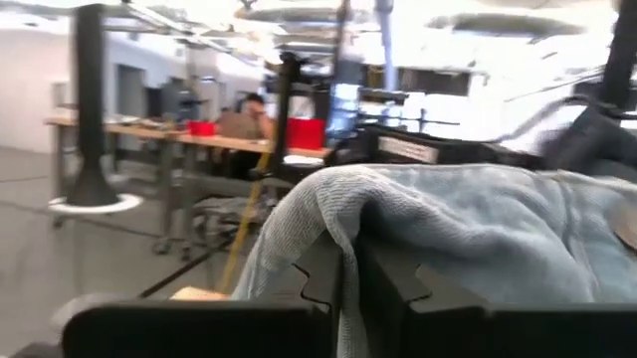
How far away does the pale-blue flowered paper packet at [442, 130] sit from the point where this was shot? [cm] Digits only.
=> No pale-blue flowered paper packet in this image
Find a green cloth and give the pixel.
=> Can't see any green cloth
